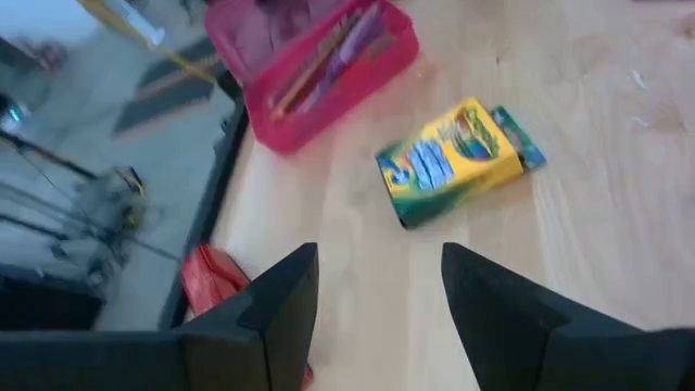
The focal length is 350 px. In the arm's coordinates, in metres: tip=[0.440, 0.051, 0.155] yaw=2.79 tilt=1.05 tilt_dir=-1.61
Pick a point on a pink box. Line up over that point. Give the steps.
Pink box: at (316, 65)
Where the gripper would land: (484, 353)
Error right in the image ≈ -0.127 m
Error up in the image ≈ 0.352 m
Image right, in the arm's axes = (cos(yaw), sin(yaw)) = (cos(2.79), sin(2.79)) = (-0.939, 0.344)
Image up, in the arm's axes = (-sin(yaw), cos(yaw)) = (-0.344, -0.939)
Move = error right * image right + error up * image up = -0.127 * (-0.939, 0.344) + 0.352 * (-0.344, -0.939) = (-0.002, -0.374) m
Goal = tip + move = (0.440, 0.051) + (-0.002, -0.374) = (0.438, -0.323) m
Distance to move = sqrt((-0.002)^2 + (-0.374)^2) = 0.374 m
Lined up to begin with (within 0.02 m)? 0.374 >= 0.02, so no
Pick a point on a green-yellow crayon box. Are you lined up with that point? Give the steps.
Green-yellow crayon box: at (458, 162)
Where the gripper would land: (484, 353)
Error right in the image ≈ 0.016 m (as if seen from straight overhead; perspective puts the point's pixel left of the landing spot)
Error up in the image ≈ 0.126 m
Image right, in the arm's axes = (cos(yaw), sin(yaw)) = (cos(2.79), sin(2.79)) = (-0.939, 0.344)
Image up, in the arm's axes = (-sin(yaw), cos(yaw)) = (-0.344, -0.939)
Move = error right * image right + error up * image up = 0.016 * (-0.939, 0.344) + 0.126 * (-0.344, -0.939) = (-0.058, -0.113) m
Goal = tip + move = (0.440, 0.051) + (-0.058, -0.113) = (0.382, -0.062) m
Distance to move = sqrt((-0.058)^2 + (-0.113)^2) = 0.127 m
Lined up (within 0.02 m)? 0.127 >= 0.02, so no
